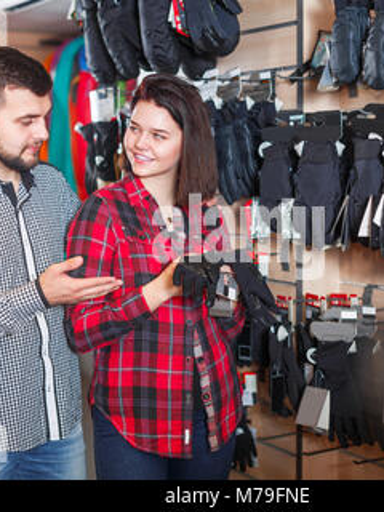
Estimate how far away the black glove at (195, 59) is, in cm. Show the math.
Edge pixels: (177, 38), (216, 65)
Physical size ≈ 20.6 cm
Size in the image = √((216 - 177)² + (65 - 38)²) = 47 px
Focal length ≈ 750 px
Distance = focal length · physical size / size in the image = 750 · 20.6 / 47 = 328.7 cm
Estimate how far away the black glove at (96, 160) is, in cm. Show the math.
Edge pixels: (80, 124), (91, 193)
Physical size ≈ 34.1 cm
Size in the image = √((91 - 80)² + (193 - 124)²) = 70 px
Distance = focal length · physical size / size in the image = 750 · 34.1 / 70 = 365.4 cm
